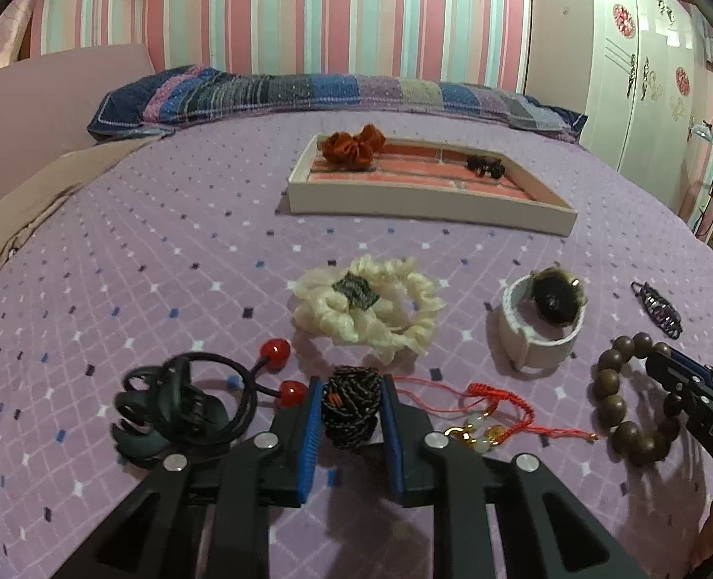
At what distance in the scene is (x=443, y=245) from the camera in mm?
253

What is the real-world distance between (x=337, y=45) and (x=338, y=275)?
167.6cm

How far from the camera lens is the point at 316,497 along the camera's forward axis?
0.332ft

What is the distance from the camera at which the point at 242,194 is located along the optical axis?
333mm

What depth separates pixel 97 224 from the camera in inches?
11.40

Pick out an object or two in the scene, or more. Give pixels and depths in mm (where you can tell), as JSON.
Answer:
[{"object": "red cord bracelet", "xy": [489, 419]}, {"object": "tray", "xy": [428, 205], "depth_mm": 283}]

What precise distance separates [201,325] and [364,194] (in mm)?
187

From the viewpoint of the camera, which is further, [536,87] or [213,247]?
[536,87]

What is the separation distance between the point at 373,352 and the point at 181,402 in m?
0.10

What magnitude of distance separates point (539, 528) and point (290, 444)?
0.07 metres

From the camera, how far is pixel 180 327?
16.6 cm

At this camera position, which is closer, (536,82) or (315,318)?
(315,318)

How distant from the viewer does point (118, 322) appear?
16.2 cm

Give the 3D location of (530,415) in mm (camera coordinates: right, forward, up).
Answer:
(87, 124, -61)

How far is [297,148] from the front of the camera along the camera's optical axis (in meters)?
0.50

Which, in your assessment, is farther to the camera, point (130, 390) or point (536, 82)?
point (536, 82)

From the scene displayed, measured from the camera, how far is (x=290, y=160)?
1.459ft

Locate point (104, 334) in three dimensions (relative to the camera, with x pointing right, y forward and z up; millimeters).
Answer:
(-172, 153, -29)
